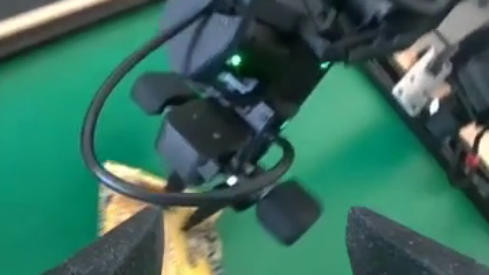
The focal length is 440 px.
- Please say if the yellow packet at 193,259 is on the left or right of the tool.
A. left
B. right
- A
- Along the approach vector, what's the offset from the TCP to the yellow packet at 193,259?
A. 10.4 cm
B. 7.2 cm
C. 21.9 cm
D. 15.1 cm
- C
